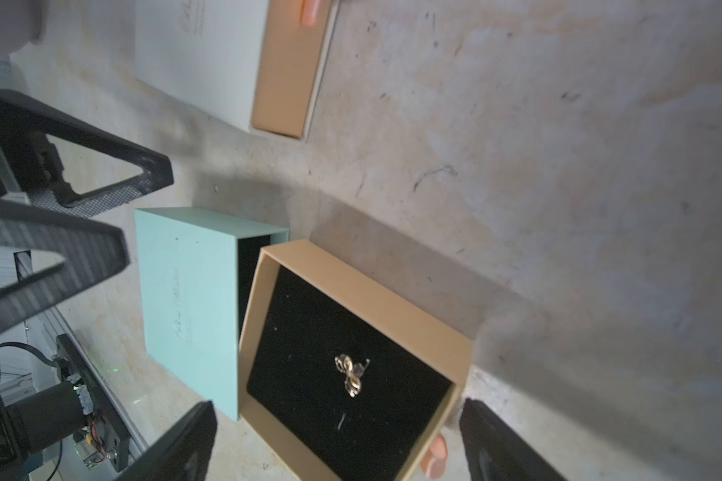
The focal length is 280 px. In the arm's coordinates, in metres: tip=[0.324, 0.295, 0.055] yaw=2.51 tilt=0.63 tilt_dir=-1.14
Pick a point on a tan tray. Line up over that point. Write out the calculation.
Tan tray: pixel (361, 281)
Where the gripper would land: (369, 376)
Offset right in the picture: about -0.012 m
Offset up in the picture: about 0.031 m
Picture right, in the arm's axes = (cos(yaw), sin(yaw)) = (cos(2.51), sin(2.51)) = (-0.807, 0.590)
Picture up, in the arm's axes = (-sin(yaw), cos(yaw)) = (-0.590, -0.807)
Move = offset right * picture right + offset up * picture up = -0.012 * (-0.807, 0.590) + 0.031 * (-0.590, -0.807) = (-0.009, -0.032) m
Goal = tip + move = (0.324, 0.295) + (-0.009, -0.032) = (0.315, 0.263) m
Distance to move = sqrt((-0.009)^2 + (-0.032)^2) = 0.033 m
Lined up before moving (within 0.02 m)? 0.033 >= 0.02, so no
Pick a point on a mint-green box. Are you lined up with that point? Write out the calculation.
Mint-green box: pixel (184, 276)
Where the gripper would land: (369, 376)
Offset right in the picture: about -0.103 m
Offset up in the picture: about 0.025 m
Picture right, in the arm's axes = (cos(yaw), sin(yaw)) = (cos(2.51), sin(2.51)) = (-0.807, 0.590)
Picture up, in the arm's axes = (-sin(yaw), cos(yaw)) = (-0.590, -0.807)
Move = offset right * picture right + offset up * picture up = -0.103 * (-0.807, 0.590) + 0.025 * (-0.590, -0.807) = (0.068, -0.081) m
Goal = tip + move = (0.324, 0.295) + (0.068, -0.081) = (0.392, 0.214) m
Distance to move = sqrt(0.068^2 + (-0.081)^2) = 0.106 m
Lined up (within 0.02 m)? 0.106 >= 0.02, so no
